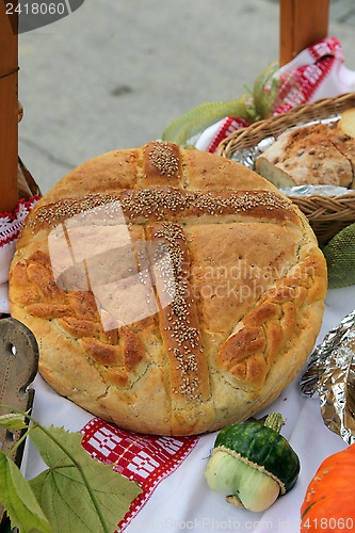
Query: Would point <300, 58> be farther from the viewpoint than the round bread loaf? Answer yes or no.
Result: yes
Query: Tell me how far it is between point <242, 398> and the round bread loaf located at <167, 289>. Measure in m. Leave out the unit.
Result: 0.14
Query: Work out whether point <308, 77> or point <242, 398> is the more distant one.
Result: point <308, 77>
